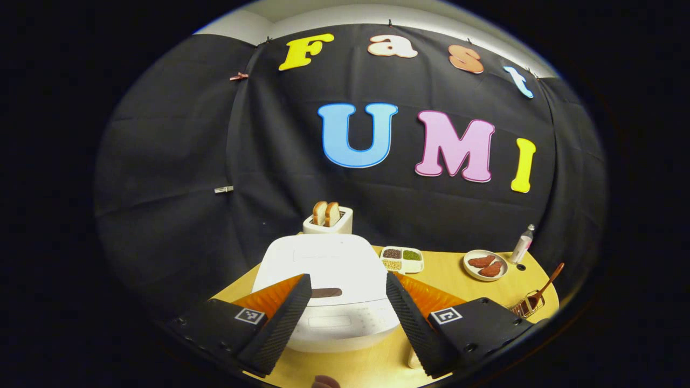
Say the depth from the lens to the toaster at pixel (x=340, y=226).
The camera is separated from the toaster at pixel (x=340, y=226) by 51.0cm.
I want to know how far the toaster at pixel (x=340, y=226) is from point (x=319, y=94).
The vector from the toaster at pixel (x=340, y=226) to point (x=319, y=94) has a length of 63.2cm.
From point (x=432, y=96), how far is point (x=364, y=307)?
The actual distance between point (x=432, y=96) and point (x=364, y=307) is close to 80.2cm.
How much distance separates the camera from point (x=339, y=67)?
The range from the camera to point (x=339, y=67) is 57.0cm.
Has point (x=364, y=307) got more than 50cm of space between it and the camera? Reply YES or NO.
NO
